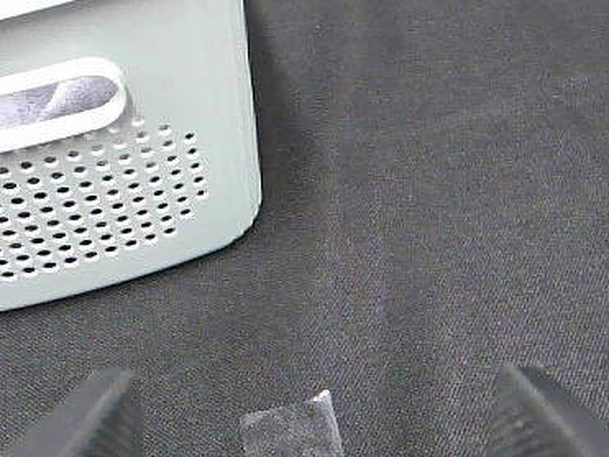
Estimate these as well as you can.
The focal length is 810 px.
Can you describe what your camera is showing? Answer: A pale grey-green plastic container with rows of small round holes and a white-rimmed handle slot sits at the upper left on dark woven fabric. A small greyish square piece with a bright corner lies near the bottom, partly cut off by the edge of the view. Two blurry dark gripper fingers show in the lower corners.
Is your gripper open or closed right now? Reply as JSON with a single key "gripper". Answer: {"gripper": "open"}
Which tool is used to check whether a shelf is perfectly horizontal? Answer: A spirit level.
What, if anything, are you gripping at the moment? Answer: Nothing.
For this image, is the camera closer to the point at (63, 55) or not, when compared with the basket at (38, 207)? True or false? Answer: True.
